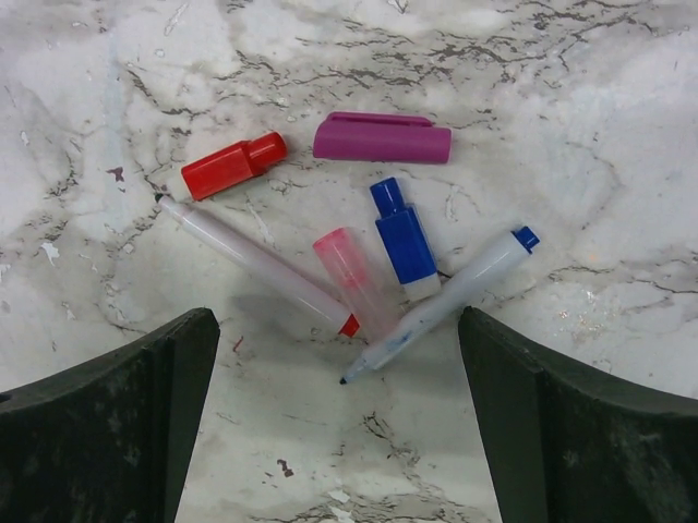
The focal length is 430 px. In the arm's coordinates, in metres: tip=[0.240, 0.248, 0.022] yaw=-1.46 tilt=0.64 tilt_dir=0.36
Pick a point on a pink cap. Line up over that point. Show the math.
Pink cap: pixel (354, 272)
Where the gripper would land: (340, 312)
Error right in the image ≈ 0.006 m
Error up in the image ≈ 0.015 m
Image right, in the arm's axes = (cos(yaw), sin(yaw)) = (cos(-1.46), sin(-1.46)) = (0.111, -0.994)
Image up, in the arm's axes = (-sin(yaw), cos(yaw)) = (0.994, 0.111)
Move = error right · image right + error up · image up = 0.006 · (0.111, -0.994) + 0.015 · (0.994, 0.111) = (0.016, -0.004) m
Goal = tip + move = (0.240, 0.248) + (0.016, -0.004) = (0.256, 0.244) m
Length of the move = √(0.016² + (-0.004)²) = 0.016 m
Already lined up (within 0.02 m)? 0.016 < 0.02, so yes
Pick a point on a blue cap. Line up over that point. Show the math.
Blue cap: pixel (404, 240)
Where the gripper would land: (340, 312)
Error right in the image ≈ 0.023 m
Error up in the image ≈ 0.029 m
Image right, in the arm's axes = (cos(yaw), sin(yaw)) = (cos(-1.46), sin(-1.46)) = (0.111, -0.994)
Image up, in the arm's axes = (-sin(yaw), cos(yaw)) = (0.994, 0.111)
Move = error right · image right + error up · image up = 0.023 · (0.111, -0.994) + 0.029 · (0.994, 0.111) = (0.031, -0.020) m
Goal = tip + move = (0.240, 0.248) + (0.031, -0.020) = (0.271, 0.228) m
Length of the move = √(0.031² + (-0.020)²) = 0.037 m
Already lined up (within 0.02 m)? 0.037 ≥ 0.02, so no
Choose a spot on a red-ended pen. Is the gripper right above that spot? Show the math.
Red-ended pen: pixel (251, 262)
Where the gripper would land: (340, 312)
Error right in the image ≈ -0.032 m
Error up in the image ≈ 0.019 m
Image right, in the arm's axes = (cos(yaw), sin(yaw)) = (cos(-1.46), sin(-1.46)) = (0.111, -0.994)
Image up, in the arm's axes = (-sin(yaw), cos(yaw)) = (0.994, 0.111)
Move = error right · image right + error up · image up = -0.032 · (0.111, -0.994) + 0.019 · (0.994, 0.111) = (0.015, 0.034) m
Goal = tip + move = (0.240, 0.248) + (0.015, 0.034) = (0.255, 0.282) m
Length of the move = √(0.015² + 0.034²) = 0.037 m
Lined up (within 0.02 m)? 0.037 ≥ 0.02, so no
